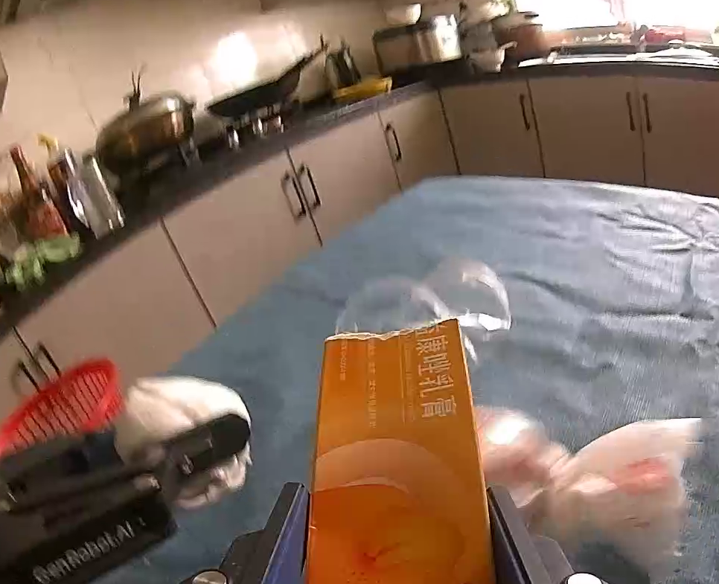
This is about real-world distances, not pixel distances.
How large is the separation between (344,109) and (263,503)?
1261 mm

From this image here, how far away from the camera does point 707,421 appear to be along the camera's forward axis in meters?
0.16

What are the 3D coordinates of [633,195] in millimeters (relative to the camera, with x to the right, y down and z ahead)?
(270, -109, 394)

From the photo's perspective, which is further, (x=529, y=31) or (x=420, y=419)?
(x=529, y=31)

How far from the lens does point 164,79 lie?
1.38 meters

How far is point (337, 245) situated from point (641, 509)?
389mm

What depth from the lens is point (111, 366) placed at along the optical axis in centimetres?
39.9

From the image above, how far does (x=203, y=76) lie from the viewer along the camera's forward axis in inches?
58.54

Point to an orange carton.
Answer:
(400, 502)

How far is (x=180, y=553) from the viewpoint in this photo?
0.19 m

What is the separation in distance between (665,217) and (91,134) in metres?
1.49

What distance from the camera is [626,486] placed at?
120mm

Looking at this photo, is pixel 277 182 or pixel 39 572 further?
pixel 277 182

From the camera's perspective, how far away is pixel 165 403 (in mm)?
170

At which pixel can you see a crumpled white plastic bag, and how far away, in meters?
(608, 487), 0.124 meters

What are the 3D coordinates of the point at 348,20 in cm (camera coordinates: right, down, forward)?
(-7.4, -133.3, 193.9)

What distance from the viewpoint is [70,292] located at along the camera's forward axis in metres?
0.79

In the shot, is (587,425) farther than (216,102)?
No

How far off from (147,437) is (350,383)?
0.290 feet
